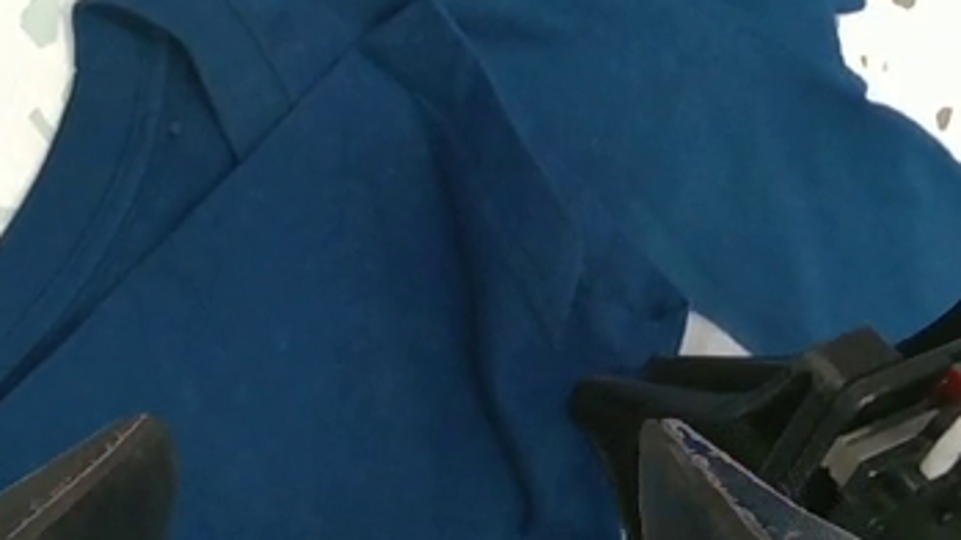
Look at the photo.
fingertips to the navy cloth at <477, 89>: 21.0 centimeters
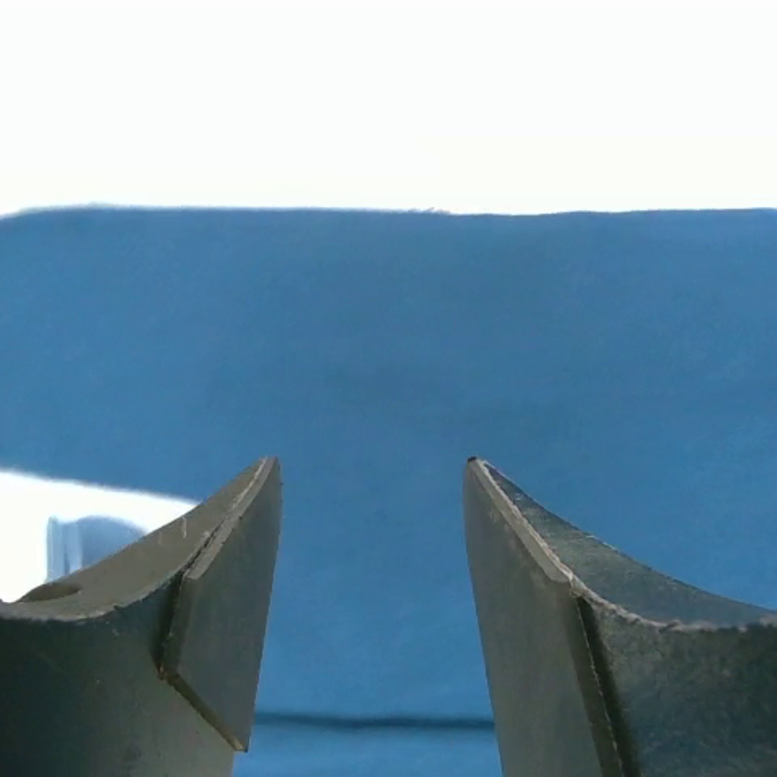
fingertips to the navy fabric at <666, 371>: 12.7 centimeters
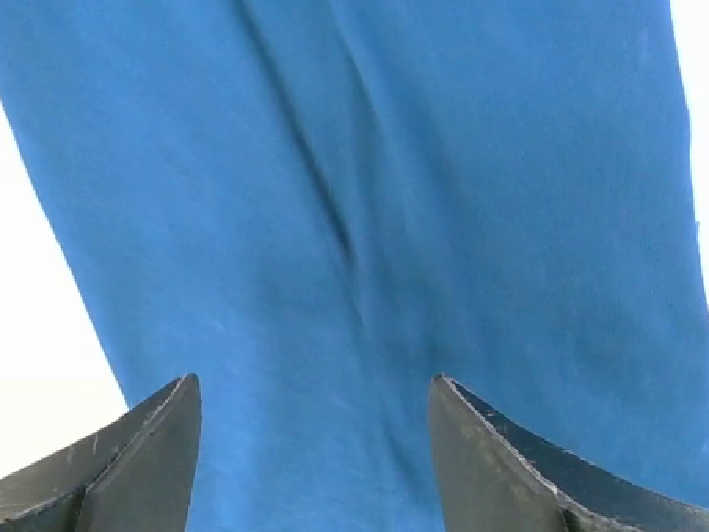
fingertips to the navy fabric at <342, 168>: 8.2 centimeters
